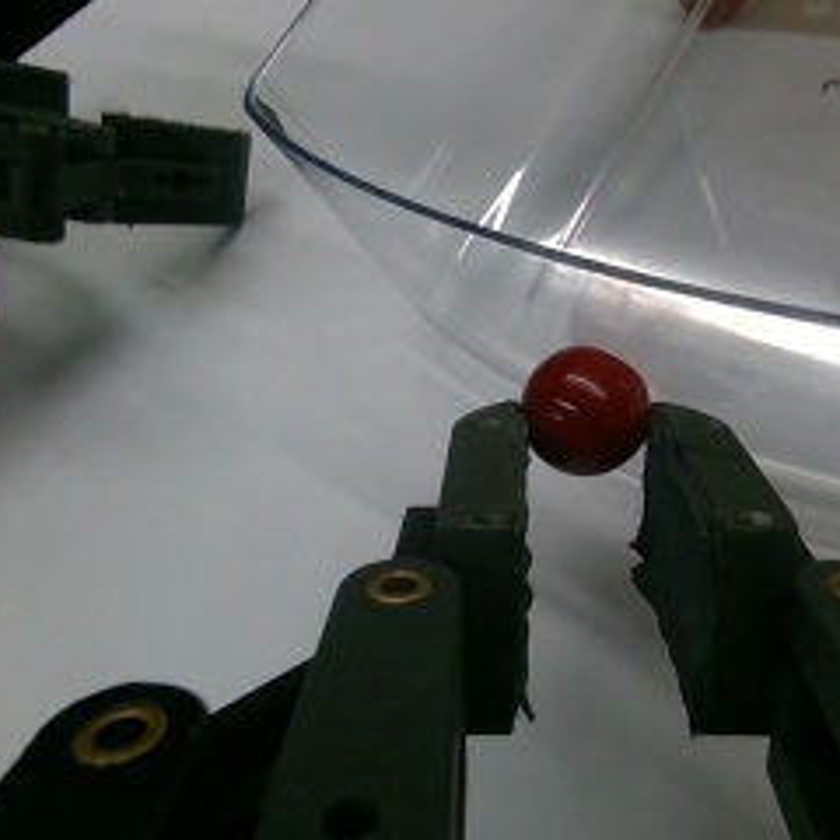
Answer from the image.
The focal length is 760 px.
(1) What is the depth value of the small red ball at (582, 400), in cm?
Solution: Approximately 9.4 centimeters.
(2) How wide should I open the fingers to get around the small red ball at (582, 400), in cm?
Solution: Approximately 1.5 centimeters.
